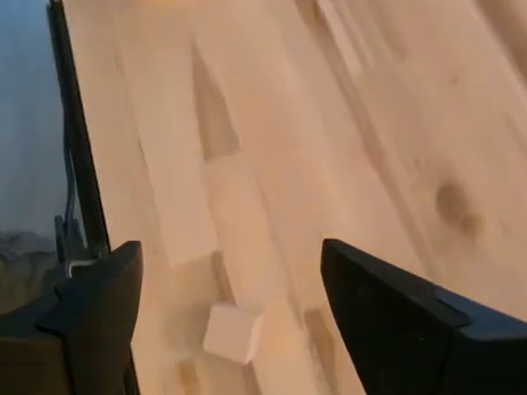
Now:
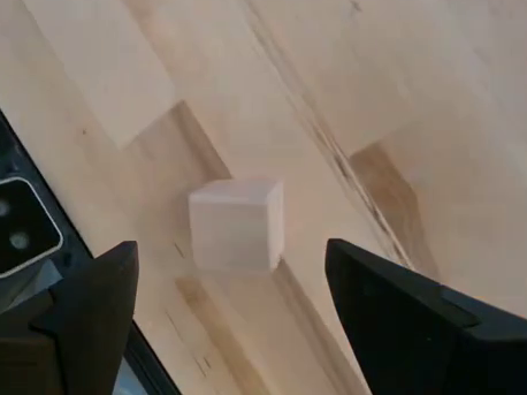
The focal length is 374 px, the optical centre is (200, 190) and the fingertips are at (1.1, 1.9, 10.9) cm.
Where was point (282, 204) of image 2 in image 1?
[260, 329]
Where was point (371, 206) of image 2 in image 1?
[309, 344]
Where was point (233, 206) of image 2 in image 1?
[234, 320]
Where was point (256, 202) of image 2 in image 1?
[248, 321]
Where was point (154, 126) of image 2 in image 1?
[198, 259]
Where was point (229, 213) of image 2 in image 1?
[231, 323]
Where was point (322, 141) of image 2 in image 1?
[291, 300]
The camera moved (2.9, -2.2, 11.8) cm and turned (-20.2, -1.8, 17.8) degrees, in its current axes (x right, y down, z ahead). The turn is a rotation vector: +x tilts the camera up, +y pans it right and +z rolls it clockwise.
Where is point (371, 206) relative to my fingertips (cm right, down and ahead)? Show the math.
Match in image 1: (309, 344)
Lens distortion: small
Without the rotation = (309, 344) rotated by (20.2, 1.8, -17.8) degrees = (335, 168)
Shift in y = 168 - 206 = -38 px
Pixels from centre = 168 - 190 = -22 px
Depth = (focal length * move down - pixels from centre * move ahead) / shift = (374 * (-2.2) - (-22) * 11.8) / (-38) = (-822.8 - (-259.6)) / (-38) = -563.2 / (-38) = 14.8 cm
Right of the camera = (x - centre x) * depth / focal length = (371 - 200) * 14.8 / 374 = 6.8 cm
Down from the camera = (y - centre y) * depth / focal length = (206 - 190) * 14.8 / 374 = 0.6 cm
Offset = (right, down, depth) - fingertips = (6.8, 0.6, 14.8) - (1.1, 1.9, 10.9) = (5.7, -1.3, 3.9) cm
Would the fingertips close on that exact spot? no
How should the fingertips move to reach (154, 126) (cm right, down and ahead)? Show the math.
Match in image 1: (198, 259)
Lens distortion: small
Without the rotation = (198, 259) rotated by (20.2, 1.8, -17.8) degrees = (210, 123)
Shift in x = 210 - 154 = 56 px
Pixels from centre = 210 - 200 = 10 px
Depth = (focal length * move right - pixels from centre * move ahead) / shift = (374 * 2.9 - 10 * 11.8) / 56 = (1084.6 - 118) / 56 = 966.6 / 56 = 17.3 cm
Right of the camera = (x - centre x) * depth / focal length = (154 - 200) * 17.3 / 374 = -2.1 cm
Down from the camera = (y - centre y) * depth / focal length = (126 - 190) * 17.3 / 374 = -3.0 cm
Offset = (right, down, depth) - fingertips = (-2.1, -3.0, 17.3) - (1.1, 1.9, 10.9) = (-3.2, -4.9, 6.4) cm
Would the fingertips close on that exact spot? no
